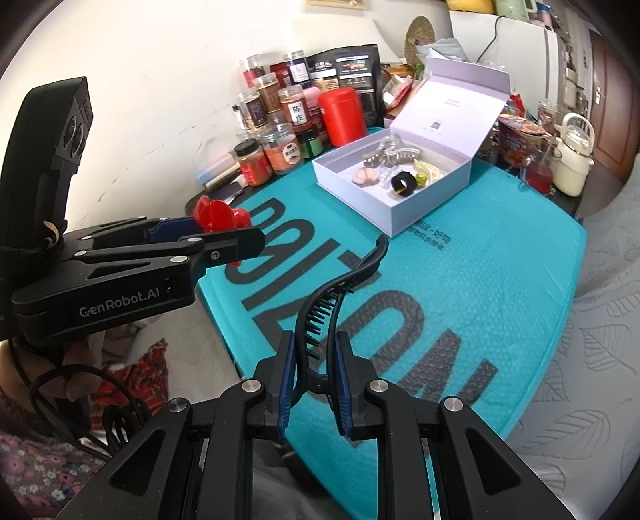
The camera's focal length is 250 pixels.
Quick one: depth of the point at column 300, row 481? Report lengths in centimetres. 20.2 cm
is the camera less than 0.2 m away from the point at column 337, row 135 no
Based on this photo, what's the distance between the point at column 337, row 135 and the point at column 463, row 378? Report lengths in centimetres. 59.1 cm
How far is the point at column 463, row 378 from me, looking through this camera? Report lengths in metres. 0.219 m
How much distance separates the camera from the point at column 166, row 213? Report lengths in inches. 25.1 in
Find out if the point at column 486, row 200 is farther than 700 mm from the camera no
